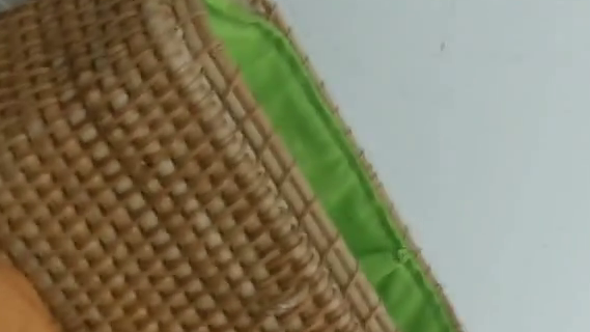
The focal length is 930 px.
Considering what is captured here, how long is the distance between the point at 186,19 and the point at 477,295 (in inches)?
21.89

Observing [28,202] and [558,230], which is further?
[558,230]

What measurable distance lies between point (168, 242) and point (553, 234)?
0.548 metres

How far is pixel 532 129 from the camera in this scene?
0.767 m

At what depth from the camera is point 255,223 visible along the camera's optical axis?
12.40 inches

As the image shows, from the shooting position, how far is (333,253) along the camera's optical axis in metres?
0.325

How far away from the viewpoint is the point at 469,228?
800mm

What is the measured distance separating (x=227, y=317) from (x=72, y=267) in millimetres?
56

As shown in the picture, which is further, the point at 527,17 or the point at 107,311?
the point at 527,17

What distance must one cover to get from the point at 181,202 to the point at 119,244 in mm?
26

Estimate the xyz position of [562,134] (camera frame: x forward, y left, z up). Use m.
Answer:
(0.766, -0.219, 0.026)

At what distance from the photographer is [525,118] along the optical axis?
0.765m

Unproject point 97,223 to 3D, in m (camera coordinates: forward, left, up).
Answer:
(0.316, 0.066, -0.019)

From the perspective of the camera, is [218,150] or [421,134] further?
[421,134]

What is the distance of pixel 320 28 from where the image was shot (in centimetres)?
75.6

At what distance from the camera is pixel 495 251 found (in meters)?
0.805

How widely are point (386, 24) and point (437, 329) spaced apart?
0.345m

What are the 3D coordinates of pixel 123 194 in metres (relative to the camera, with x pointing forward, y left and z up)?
(0.314, 0.057, -0.010)

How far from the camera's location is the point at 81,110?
31.6 cm

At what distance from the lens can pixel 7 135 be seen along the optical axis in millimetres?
322

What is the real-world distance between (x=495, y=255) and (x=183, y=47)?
546 millimetres
